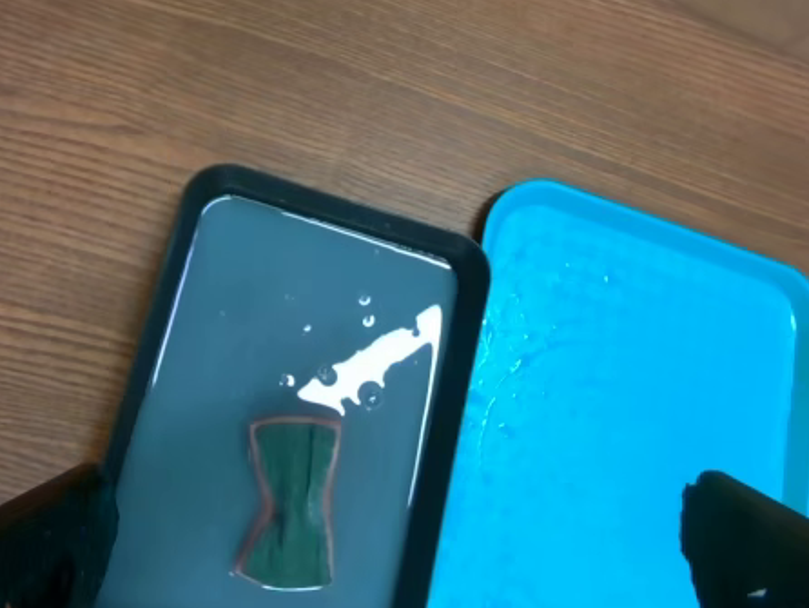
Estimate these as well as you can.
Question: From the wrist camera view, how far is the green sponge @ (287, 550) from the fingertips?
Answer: 26.4 centimetres.

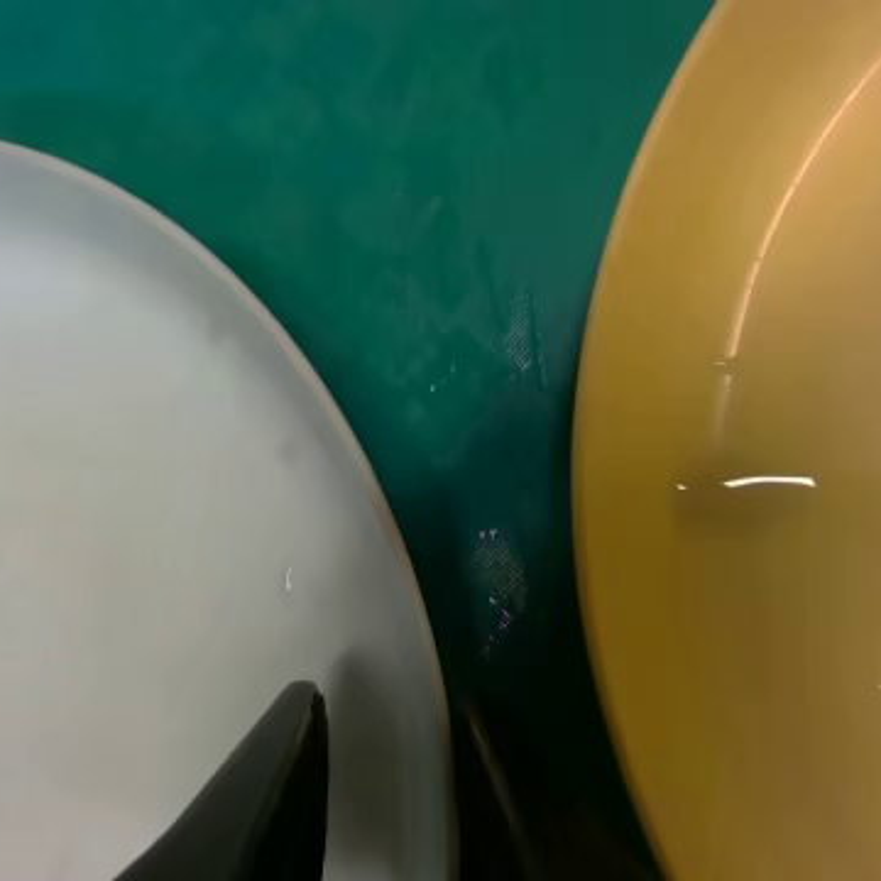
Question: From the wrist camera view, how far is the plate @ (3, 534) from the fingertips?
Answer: 6.5 centimetres.

